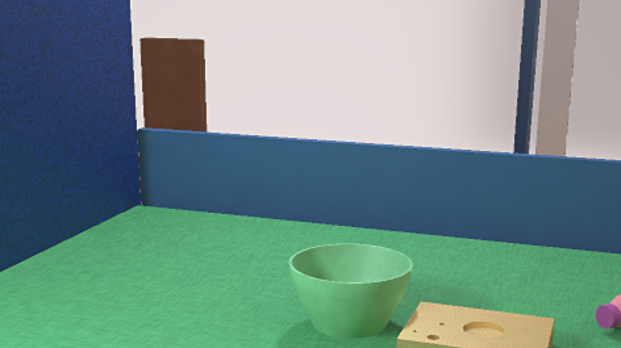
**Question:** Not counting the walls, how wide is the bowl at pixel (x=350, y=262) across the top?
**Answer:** 15.0 centimeters

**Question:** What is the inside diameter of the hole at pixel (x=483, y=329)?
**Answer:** 4.8 centimeters

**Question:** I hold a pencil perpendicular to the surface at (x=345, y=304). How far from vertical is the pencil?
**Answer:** 71°

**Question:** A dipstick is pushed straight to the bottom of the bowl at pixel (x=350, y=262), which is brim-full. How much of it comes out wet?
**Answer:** 7.7 centimeters

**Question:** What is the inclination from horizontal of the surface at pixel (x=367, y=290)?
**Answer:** 79°

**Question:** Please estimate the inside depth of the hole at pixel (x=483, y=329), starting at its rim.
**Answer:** 0.6 centimeters

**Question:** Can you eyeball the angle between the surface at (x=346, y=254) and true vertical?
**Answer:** 12°

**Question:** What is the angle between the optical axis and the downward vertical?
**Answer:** 77°

